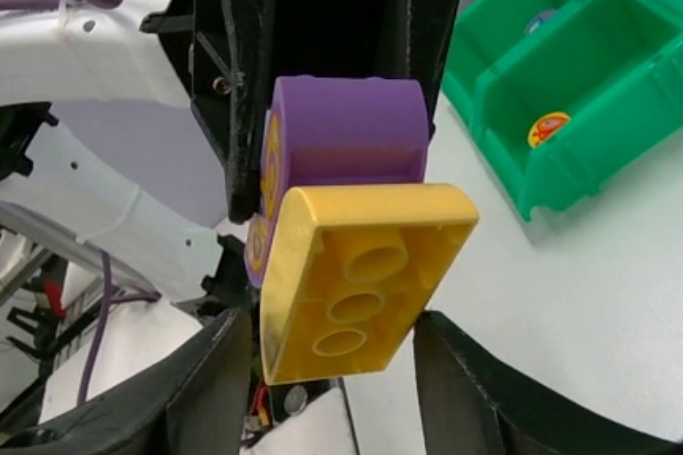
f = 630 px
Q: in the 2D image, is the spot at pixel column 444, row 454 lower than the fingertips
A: Yes.
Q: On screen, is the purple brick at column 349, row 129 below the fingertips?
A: No.
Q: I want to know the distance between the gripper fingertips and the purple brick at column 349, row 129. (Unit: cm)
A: Around 5cm.
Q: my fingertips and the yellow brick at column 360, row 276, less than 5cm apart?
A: Yes.
